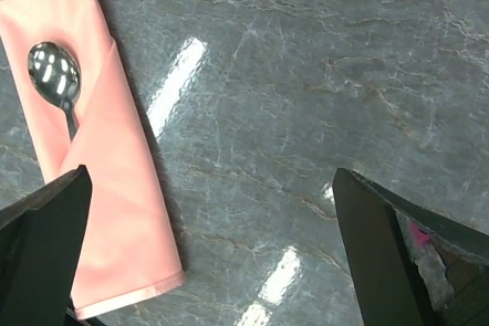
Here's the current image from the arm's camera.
The gap from the gripper tips to the single silvery spoon is around 20.0 cm.
